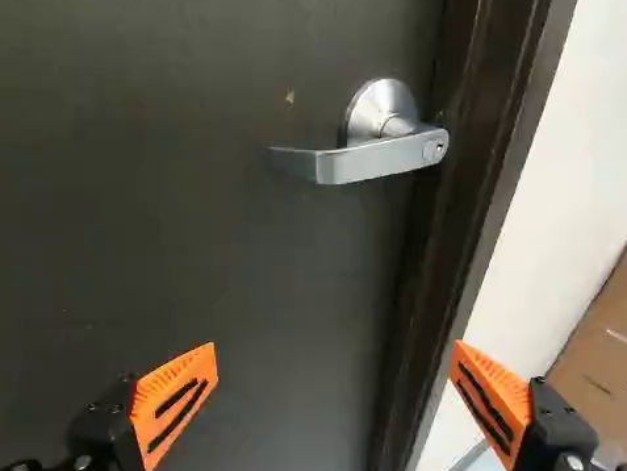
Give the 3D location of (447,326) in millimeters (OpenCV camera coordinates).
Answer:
(171, 117, 380)

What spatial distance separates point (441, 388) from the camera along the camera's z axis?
44.1 cm

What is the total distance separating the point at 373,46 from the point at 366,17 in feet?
0.068

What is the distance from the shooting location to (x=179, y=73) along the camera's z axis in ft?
0.702

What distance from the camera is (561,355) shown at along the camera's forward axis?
880 millimetres

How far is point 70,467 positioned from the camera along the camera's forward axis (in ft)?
0.304

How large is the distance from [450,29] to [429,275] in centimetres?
24.7

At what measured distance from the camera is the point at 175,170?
232 millimetres

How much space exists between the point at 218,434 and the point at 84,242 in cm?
27.6

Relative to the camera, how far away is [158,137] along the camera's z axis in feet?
0.720

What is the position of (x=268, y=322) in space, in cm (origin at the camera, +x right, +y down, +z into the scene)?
(-4.8, 9.5, 33.0)

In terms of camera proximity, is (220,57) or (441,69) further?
(441,69)

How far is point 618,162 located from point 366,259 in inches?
17.42

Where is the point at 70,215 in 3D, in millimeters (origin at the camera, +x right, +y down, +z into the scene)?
(-154, -12, 208)

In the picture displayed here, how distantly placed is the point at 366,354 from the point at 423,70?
365mm

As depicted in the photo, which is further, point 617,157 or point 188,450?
point 617,157

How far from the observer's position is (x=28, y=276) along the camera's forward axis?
0.678 ft

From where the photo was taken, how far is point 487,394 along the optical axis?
129mm

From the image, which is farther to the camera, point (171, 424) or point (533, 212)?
point (533, 212)

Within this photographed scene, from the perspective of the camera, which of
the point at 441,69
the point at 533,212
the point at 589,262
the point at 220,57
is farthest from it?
the point at 589,262

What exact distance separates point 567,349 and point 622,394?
0.165 meters

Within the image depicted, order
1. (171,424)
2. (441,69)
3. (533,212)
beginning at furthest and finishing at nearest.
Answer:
(533,212)
(441,69)
(171,424)

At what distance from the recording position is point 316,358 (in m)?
0.395
